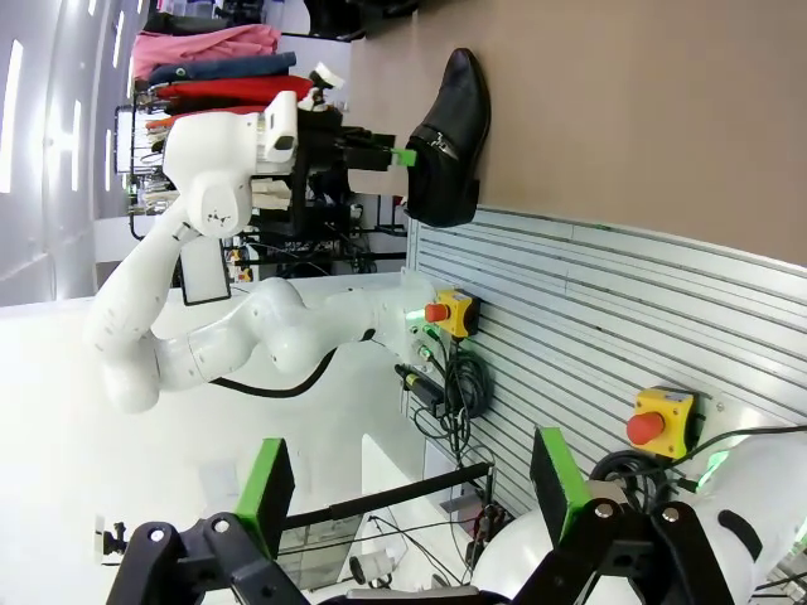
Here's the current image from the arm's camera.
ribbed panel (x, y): (593, 303)
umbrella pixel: Not visible
